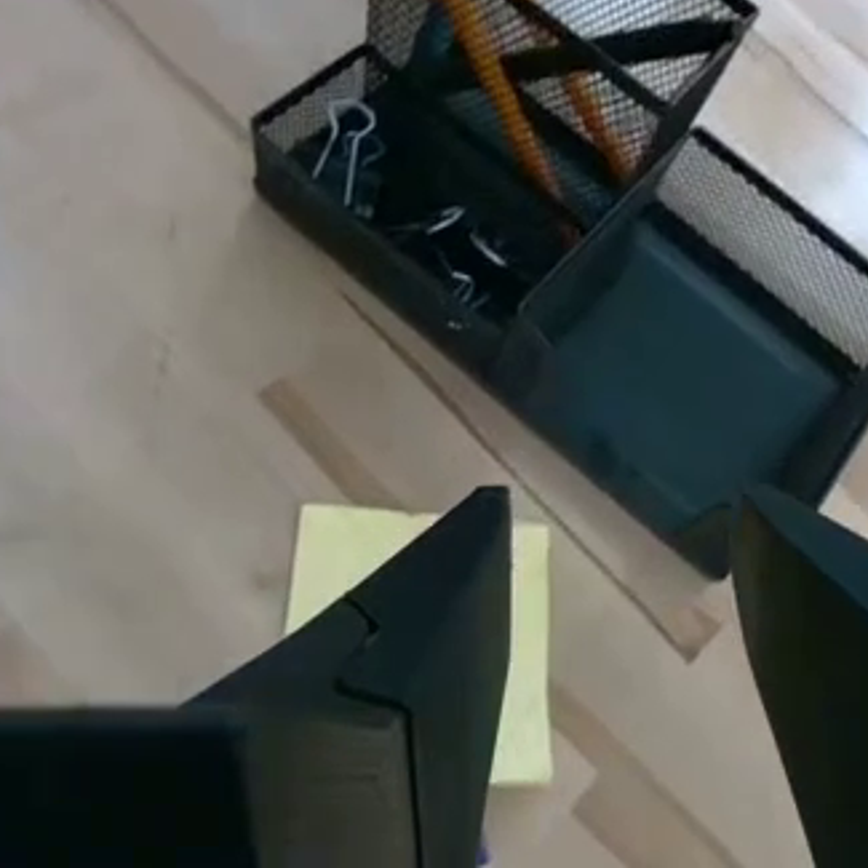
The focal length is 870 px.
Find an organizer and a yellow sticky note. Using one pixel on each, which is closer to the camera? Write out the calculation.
Organizer: at (663, 316), depth ≈ 31.9 cm
Yellow sticky note: at (351, 535), depth ≈ 26.0 cm
Comparison: 26.0 < 31.9
Answer: yellow sticky note
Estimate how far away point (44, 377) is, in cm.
25.7
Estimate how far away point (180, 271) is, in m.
0.28
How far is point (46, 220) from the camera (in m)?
0.28
